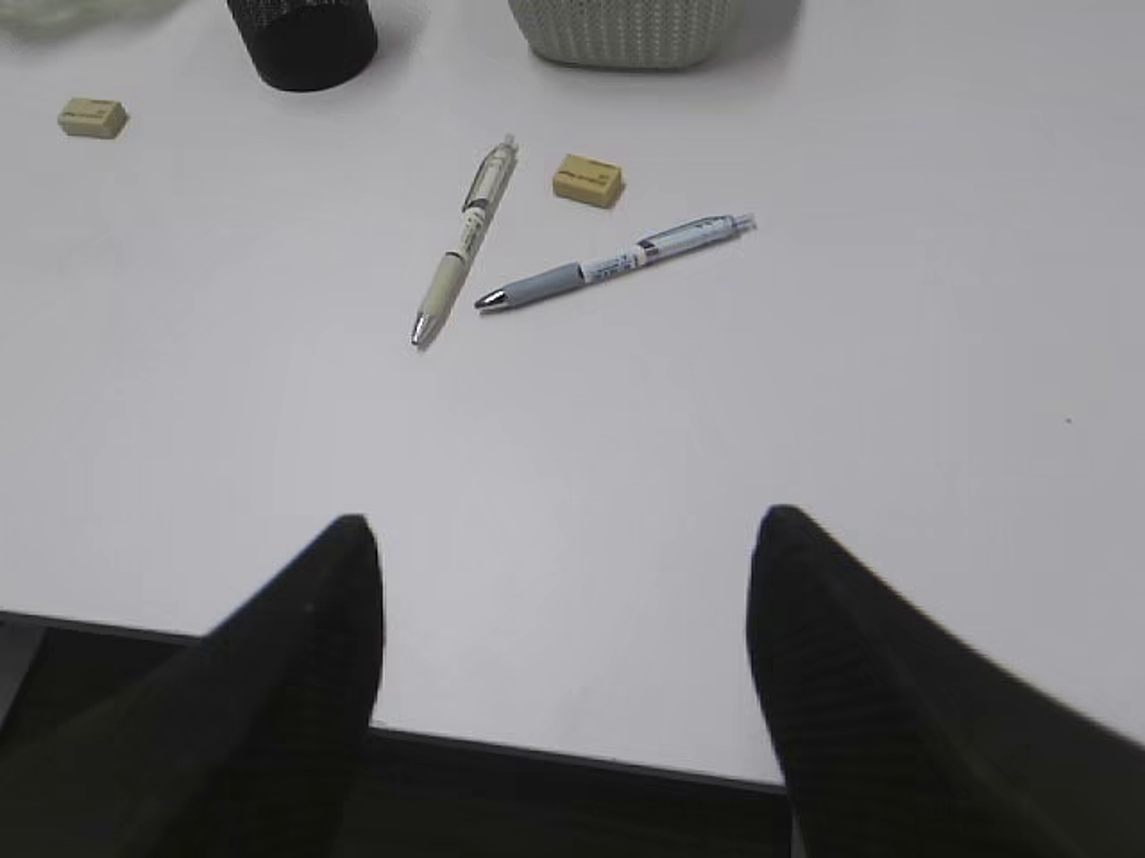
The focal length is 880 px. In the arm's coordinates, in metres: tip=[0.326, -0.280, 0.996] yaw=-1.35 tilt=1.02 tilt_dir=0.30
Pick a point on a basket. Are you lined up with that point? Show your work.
Basket: pixel (614, 34)
Where the gripper would land, going straight down: (639, 815)
Offset right in the picture: about 0.011 m, ignoring height (the point only appears left of the landing spot because of the viewpoint)
Offset up in the picture: about 0.388 m
Picture right, in the arm's axes = (cos(yaw), sin(yaw)) = (cos(-1.35), sin(-1.35)) = (0.219, -0.976)
Picture up, in the arm's axes = (-sin(yaw), cos(yaw)) = (0.976, 0.219)
Move = offset right * picture right + offset up * picture up = 0.011 * (0.219, -0.976) + 0.388 * (0.976, 0.219) = (0.381, 0.074) m
Target = tip + move = (0.326, -0.280) + (0.381, 0.074) = (0.707, -0.206) m
Length of the move = sqrt(0.381^2 + 0.074^2) = 0.388 m
Lined up (within 0.02 m)? 0.388 >= 0.02, so no
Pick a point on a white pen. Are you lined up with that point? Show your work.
White pen: pixel (494, 170)
Where the gripper would land, going straight down: (639, 815)
Offset right in the picture: about -0.058 m
Offset up in the picture: about 0.313 m
Picture right, in the arm's axes = (cos(yaw), sin(yaw)) = (cos(-1.35), sin(-1.35)) = (0.219, -0.976)
Picture up, in the arm's axes = (-sin(yaw), cos(yaw)) = (0.976, 0.219)
Move = offset right * picture right + offset up * picture up = -0.058 * (0.219, -0.976) + 0.313 * (0.976, 0.219) = (0.293, 0.125) m
Target = tip + move = (0.326, -0.280) + (0.293, 0.125) = (0.619, -0.155) m
Length of the move = sqrt(0.293^2 + 0.125^2) = 0.319 m
Lined up (within 0.02 m)? 0.319 >= 0.02, so no
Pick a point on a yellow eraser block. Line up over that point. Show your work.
Yellow eraser block: pixel (585, 179)
Where the gripper would land, going straight down: (639, 815)
Offset right in the picture: about -0.010 m
Offset up in the picture: about 0.295 m
Picture right, in the arm's axes = (cos(yaw), sin(yaw)) = (cos(-1.35), sin(-1.35)) = (0.219, -0.976)
Picture up, in the arm's axes = (-sin(yaw), cos(yaw)) = (0.976, 0.219)
Move = offset right * picture right + offset up * picture up = -0.010 * (0.219, -0.976) + 0.295 * (0.976, 0.219) = (0.286, 0.074) m
Target = tip + move = (0.326, -0.280) + (0.286, 0.074) = (0.612, -0.206) m
Length of the move = sqrt(0.286^2 + 0.074^2) = 0.295 m
Lined up to begin with (within 0.02 m)? 0.295 >= 0.02, so no
